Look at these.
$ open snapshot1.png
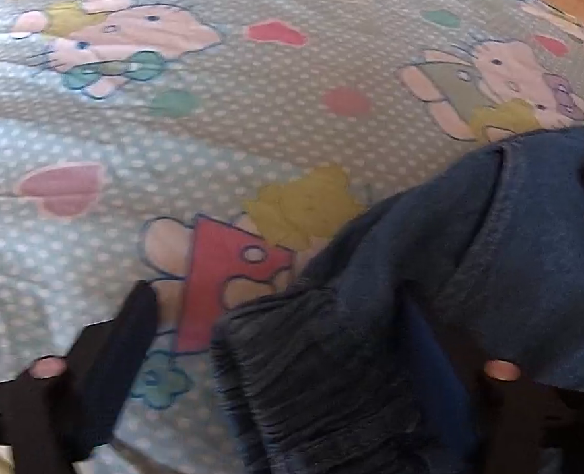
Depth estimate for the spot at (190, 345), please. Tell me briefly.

It's 12.0cm away.

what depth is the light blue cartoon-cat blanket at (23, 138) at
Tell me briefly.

I'd say 14.6cm.

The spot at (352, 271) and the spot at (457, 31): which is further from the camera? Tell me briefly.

The spot at (457, 31).

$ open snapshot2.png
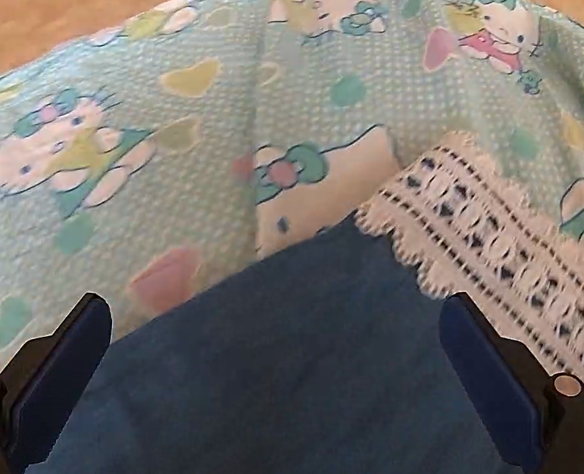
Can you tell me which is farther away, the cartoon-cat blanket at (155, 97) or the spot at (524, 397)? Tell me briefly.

The cartoon-cat blanket at (155, 97).

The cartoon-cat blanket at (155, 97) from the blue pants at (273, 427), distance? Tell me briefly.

Around 20.3cm, point to point.

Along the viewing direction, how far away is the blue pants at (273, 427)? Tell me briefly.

13.7cm from the camera.

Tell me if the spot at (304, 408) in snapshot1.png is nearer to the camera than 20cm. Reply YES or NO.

YES

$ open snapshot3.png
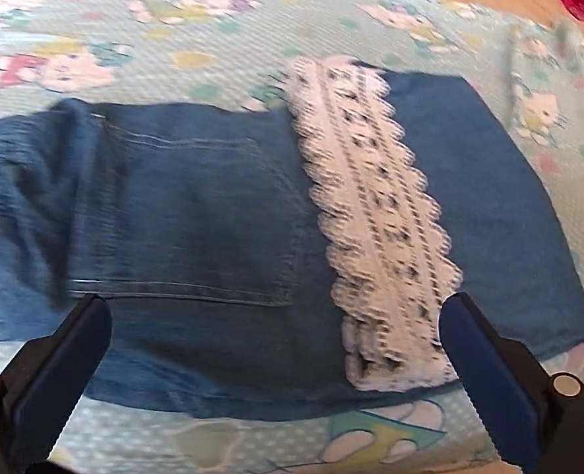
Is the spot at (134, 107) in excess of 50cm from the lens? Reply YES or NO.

NO

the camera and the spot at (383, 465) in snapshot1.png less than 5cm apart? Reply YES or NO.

NO

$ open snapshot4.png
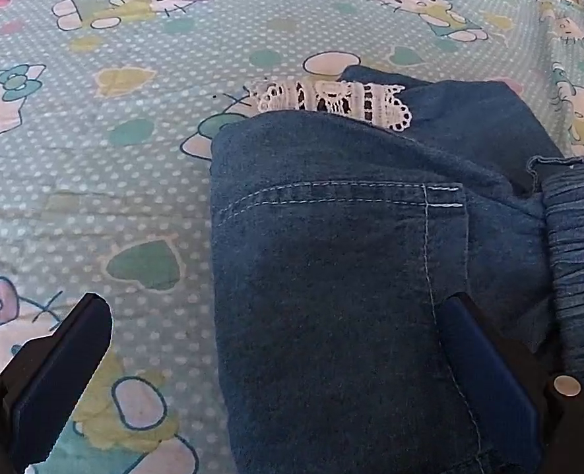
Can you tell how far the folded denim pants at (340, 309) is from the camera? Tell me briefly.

The depth is 11.2cm.

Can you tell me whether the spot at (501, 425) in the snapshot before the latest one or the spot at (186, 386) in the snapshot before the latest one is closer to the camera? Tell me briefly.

The spot at (501, 425) in the snapshot before the latest one sits closer.

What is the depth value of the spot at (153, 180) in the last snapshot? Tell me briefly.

It's about 17.3cm away.

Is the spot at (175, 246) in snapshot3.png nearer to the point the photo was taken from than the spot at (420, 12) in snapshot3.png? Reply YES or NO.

YES

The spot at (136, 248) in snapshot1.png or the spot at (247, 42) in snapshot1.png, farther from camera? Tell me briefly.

The spot at (247, 42) in snapshot1.png.

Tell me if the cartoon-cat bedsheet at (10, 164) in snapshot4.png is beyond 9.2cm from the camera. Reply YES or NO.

YES

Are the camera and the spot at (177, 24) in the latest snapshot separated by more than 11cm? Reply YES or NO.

YES

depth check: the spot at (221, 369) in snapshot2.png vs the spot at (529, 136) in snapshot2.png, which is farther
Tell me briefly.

the spot at (529, 136) in snapshot2.png

